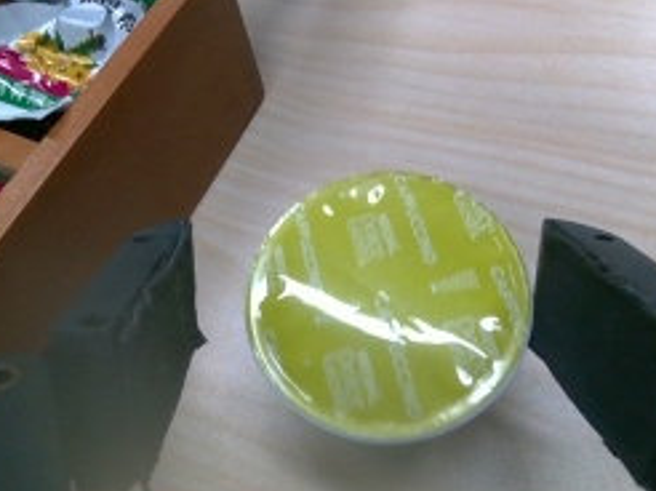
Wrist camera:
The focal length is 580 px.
what is distance of the yellow-green foil lid to the camera
Answer in cm.
9

Does the yellow-green foil lid fit in 3 cm of space side to side? Write 1 for yes and 0 for no.
0

